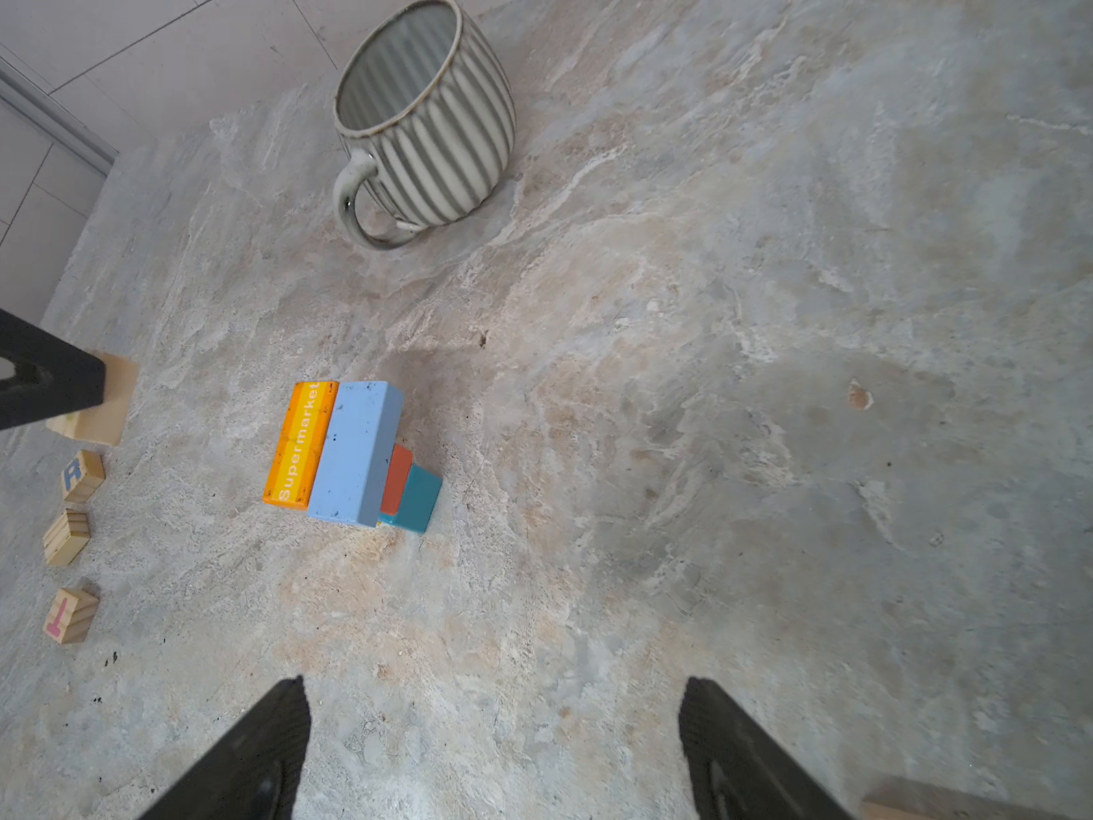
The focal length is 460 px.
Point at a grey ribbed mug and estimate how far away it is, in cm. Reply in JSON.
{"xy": [425, 101], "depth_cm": 23.0}
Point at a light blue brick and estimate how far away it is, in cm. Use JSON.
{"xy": [366, 412], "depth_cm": 20.7}
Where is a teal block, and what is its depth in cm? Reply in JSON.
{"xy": [425, 483], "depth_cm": 23.9}
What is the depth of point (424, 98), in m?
0.230
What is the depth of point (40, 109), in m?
0.561
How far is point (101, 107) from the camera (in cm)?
55.5
